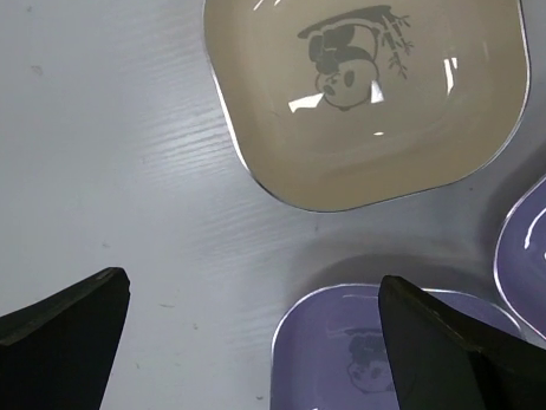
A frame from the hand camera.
Straight-line distance, the spot at pixel (311, 339) to the counter at (34, 119): 22 cm.
Straight-line distance, the spot at pixel (448, 65) to the spot at pixel (286, 52): 9 cm.
Straight-line distance, the spot at pixel (343, 267) to the spot at pixel (517, 25): 16 cm.
Straight-line distance, the spot at pixel (385, 199) to the spot at pixel (322, 311): 9 cm.
Between the counter at (34, 119) and the spot at pixel (448, 65), the one that lies farther from the camera is the counter at (34, 119).
The distance from the camera to the spot at pixel (286, 52) is 26 cm.
The distance from the camera to the spot at pixel (311, 339) comes out to 30 cm.
The z-distance from the camera to the spot at pixel (385, 199) is 24 cm.
